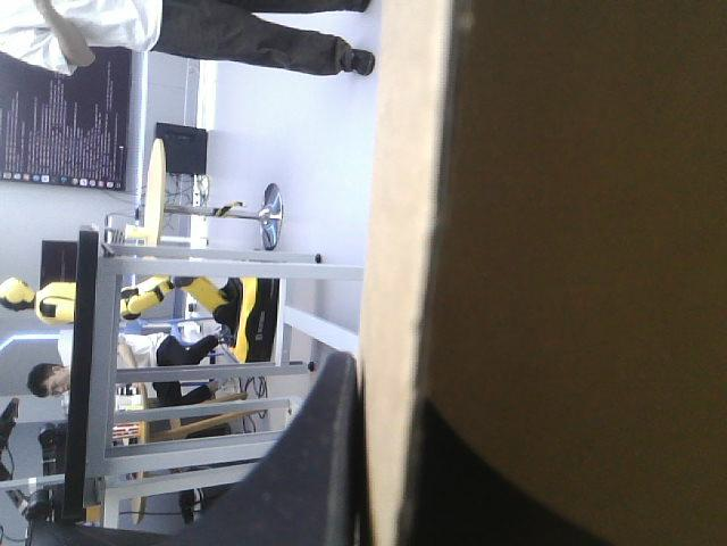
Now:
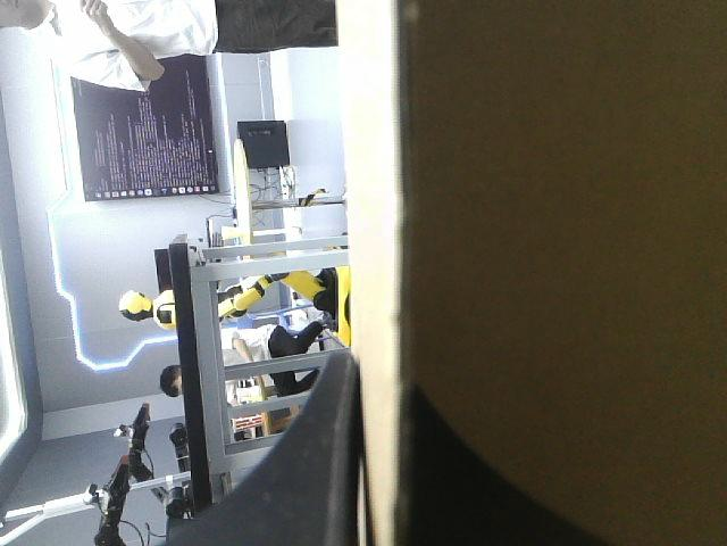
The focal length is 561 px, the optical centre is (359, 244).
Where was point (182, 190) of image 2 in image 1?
[83, 182]
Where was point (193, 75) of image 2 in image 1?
[116, 68]
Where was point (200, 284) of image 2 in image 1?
[106, 277]
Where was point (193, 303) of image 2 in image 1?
[96, 295]
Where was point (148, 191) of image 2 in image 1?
[45, 178]
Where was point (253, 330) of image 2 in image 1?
[142, 337]
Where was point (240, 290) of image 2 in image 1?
[136, 293]
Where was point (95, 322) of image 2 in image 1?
out of view
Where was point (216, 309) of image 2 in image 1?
[118, 305]
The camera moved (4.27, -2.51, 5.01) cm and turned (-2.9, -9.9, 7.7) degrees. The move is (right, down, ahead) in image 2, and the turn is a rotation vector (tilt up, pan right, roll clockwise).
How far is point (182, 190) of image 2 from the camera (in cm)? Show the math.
Same point in image 1: (83, 182)
Lens distortion: small
Corrected for the turn = (83, 182) rotated by (2.9, 9.9, -7.7) degrees = (187, 187)
Parallax in x = 187 − 182 = 5 px, too small to triangulate
Estimated depth ≈ 437.7 cm
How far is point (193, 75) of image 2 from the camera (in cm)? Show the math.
Same point in image 1: (116, 68)
Lens distortion: small
Corrected for the turn = (116, 68) rotated by (2.9, 9.9, -7.7) degrees = (199, 75)
Parallax in x = 199 − 193 = 6 px, too small to triangulate
Estimated depth ≈ 422.5 cm
